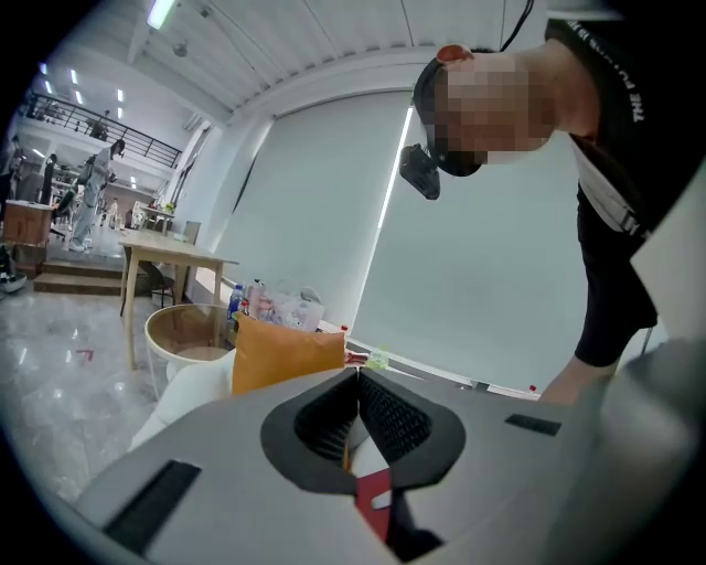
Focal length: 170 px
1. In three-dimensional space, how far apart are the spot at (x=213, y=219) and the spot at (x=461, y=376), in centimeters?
Best guess: 252.3cm.
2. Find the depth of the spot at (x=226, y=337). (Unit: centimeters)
Depth: 101.0cm.
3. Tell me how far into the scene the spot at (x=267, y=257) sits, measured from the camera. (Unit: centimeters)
I'd say 127.8cm.
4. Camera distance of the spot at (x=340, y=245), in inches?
The camera is 41.7in from the spot at (x=340, y=245).
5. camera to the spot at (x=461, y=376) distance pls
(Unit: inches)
It's about 29.4in away.
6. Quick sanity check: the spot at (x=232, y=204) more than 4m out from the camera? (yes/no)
No.
